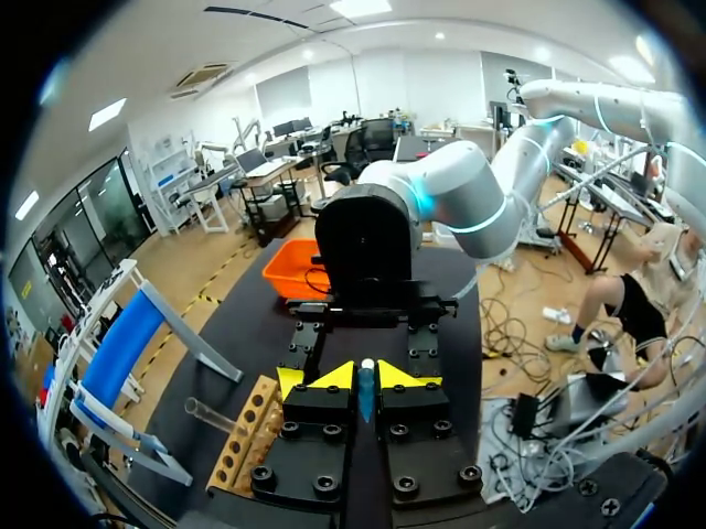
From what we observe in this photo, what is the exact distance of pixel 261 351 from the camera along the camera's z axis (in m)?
0.47

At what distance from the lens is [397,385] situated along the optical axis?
9.6 cm

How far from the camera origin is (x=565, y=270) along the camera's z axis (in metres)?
1.51

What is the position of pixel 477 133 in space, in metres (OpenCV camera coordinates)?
(2.235, -2.837, 3.654)

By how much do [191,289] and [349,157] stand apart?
6.949ft

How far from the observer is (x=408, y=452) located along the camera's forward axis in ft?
0.21

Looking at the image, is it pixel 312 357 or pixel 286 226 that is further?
pixel 286 226

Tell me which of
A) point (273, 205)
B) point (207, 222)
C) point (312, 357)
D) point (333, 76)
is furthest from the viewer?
point (333, 76)

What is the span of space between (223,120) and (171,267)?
3739 millimetres

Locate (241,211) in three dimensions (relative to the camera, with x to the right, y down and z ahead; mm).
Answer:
(-1955, -1028, 3238)

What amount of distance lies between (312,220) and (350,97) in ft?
11.55

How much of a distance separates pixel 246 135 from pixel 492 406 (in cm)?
373.9

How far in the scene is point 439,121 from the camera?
3819mm

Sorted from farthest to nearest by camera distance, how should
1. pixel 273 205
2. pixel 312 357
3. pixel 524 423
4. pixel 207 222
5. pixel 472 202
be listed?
pixel 207 222, pixel 273 205, pixel 524 423, pixel 472 202, pixel 312 357

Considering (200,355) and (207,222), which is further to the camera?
(207,222)

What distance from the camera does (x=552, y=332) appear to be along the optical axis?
3.749 feet

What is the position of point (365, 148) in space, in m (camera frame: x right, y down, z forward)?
(0.010, -1.563, 2.564)

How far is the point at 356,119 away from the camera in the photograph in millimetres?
3788

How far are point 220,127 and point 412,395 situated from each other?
594.9 cm

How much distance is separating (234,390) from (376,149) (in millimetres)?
3142

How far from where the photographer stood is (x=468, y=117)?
3.58 m

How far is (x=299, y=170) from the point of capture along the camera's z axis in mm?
4498

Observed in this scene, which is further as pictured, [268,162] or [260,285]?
[268,162]
